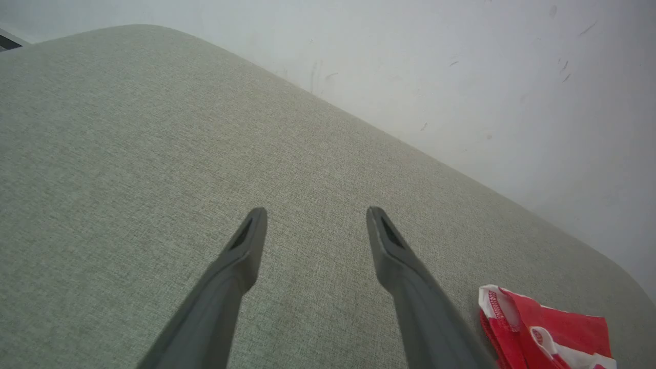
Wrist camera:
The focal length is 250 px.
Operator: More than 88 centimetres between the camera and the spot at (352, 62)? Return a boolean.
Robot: false
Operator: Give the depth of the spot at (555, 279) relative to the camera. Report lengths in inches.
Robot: 11.4 inches
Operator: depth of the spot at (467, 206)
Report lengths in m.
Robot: 0.334 metres
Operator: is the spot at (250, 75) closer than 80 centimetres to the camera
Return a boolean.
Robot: true
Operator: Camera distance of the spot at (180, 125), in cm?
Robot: 24.7 centimetres
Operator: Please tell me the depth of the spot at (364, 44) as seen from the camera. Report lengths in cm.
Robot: 48.2 centimetres
